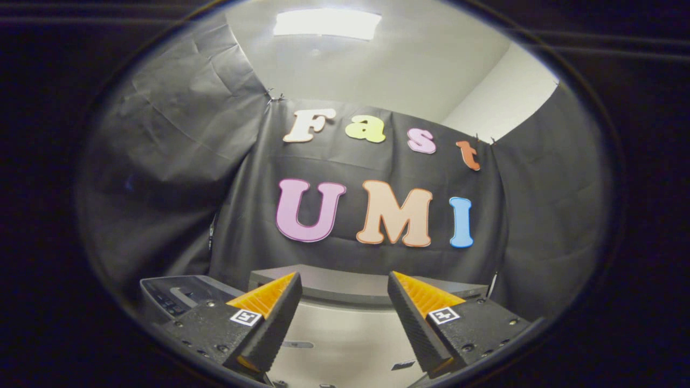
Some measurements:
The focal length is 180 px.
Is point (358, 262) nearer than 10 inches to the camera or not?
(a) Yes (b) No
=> (b) No
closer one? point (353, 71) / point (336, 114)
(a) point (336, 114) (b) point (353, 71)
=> (a) point (336, 114)
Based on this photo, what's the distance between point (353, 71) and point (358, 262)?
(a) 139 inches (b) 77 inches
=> (b) 77 inches
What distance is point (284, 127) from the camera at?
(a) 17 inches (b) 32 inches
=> (b) 32 inches
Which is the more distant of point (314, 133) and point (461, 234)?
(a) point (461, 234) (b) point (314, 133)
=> (b) point (314, 133)
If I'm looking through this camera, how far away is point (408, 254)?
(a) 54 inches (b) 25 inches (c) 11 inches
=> (b) 25 inches
